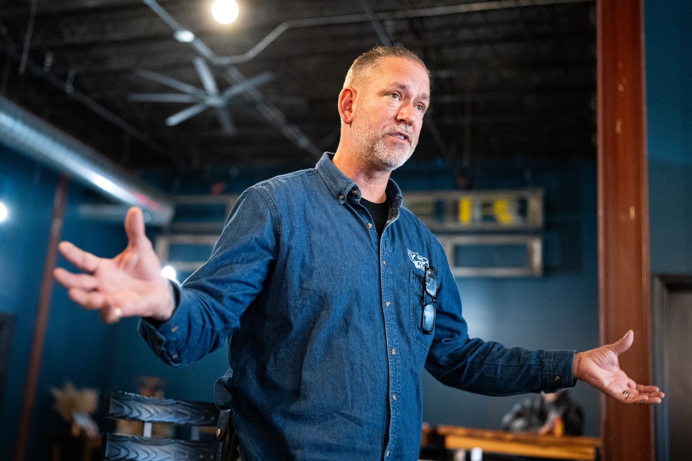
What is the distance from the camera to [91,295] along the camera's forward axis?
1050mm

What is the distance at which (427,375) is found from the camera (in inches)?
367

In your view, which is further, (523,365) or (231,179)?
(231,179)

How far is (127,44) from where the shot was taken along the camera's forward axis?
7480 millimetres

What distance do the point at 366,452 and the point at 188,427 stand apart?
8876 mm

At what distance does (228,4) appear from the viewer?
537 centimetres

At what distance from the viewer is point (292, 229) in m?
1.56

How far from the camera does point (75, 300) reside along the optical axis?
3.55 ft

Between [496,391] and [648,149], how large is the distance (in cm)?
124

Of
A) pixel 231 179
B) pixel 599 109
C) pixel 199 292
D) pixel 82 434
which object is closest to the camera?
pixel 199 292

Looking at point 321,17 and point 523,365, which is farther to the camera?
point 321,17

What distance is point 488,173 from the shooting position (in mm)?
9742

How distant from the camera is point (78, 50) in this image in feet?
25.5

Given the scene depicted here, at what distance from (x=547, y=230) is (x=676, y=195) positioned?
6.86 meters

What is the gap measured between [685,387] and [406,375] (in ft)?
4.87

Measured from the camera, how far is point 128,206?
953cm

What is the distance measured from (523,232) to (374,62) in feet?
24.4

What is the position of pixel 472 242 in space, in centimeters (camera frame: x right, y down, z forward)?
(172, 17, 914)

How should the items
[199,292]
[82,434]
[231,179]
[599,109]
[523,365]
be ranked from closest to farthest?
[199,292] → [523,365] → [599,109] → [82,434] → [231,179]

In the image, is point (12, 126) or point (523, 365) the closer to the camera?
point (523, 365)

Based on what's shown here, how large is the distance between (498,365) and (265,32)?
583cm

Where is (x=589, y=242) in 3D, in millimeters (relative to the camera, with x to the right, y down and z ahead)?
(3253, 159, 8984)

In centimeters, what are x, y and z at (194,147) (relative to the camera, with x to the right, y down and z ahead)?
(-235, -128, 1041)
